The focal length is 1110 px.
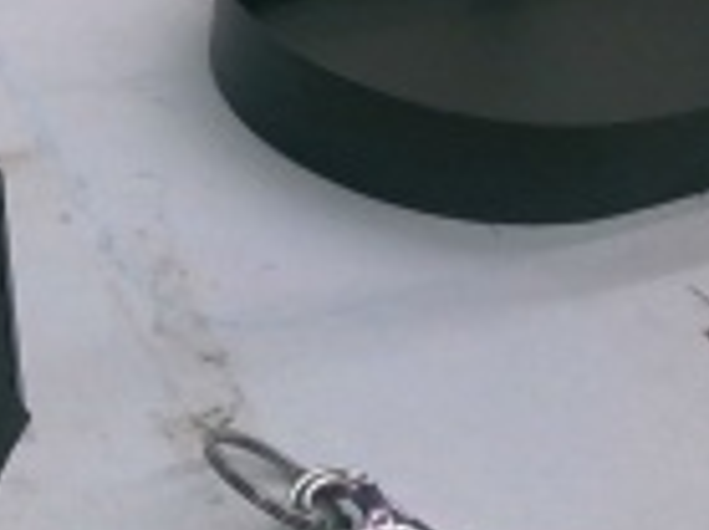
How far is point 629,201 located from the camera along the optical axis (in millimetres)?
287

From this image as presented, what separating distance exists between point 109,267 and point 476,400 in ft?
0.282

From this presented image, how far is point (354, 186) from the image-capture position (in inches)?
11.02

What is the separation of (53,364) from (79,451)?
0.024 m

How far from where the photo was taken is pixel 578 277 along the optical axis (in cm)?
26.7

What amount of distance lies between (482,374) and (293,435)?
45 mm

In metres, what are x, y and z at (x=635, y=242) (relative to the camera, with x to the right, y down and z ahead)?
(0.070, -0.006, 0.281)

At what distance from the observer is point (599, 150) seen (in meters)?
0.271

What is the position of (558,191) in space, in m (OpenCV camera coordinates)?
(0.050, -0.018, 0.275)

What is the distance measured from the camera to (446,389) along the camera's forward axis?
0.759 feet

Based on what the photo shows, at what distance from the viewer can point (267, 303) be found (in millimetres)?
245

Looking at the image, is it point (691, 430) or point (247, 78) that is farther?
point (247, 78)

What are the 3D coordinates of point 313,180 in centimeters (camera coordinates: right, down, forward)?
(-1.1, -2.2, 28.3)

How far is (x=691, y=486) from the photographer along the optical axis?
221 mm

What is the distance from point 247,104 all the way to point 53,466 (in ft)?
0.408

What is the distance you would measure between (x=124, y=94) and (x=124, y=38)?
0.033m

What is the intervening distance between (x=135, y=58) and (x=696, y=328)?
172mm

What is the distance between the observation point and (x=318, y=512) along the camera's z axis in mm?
199

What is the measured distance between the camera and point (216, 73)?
311mm
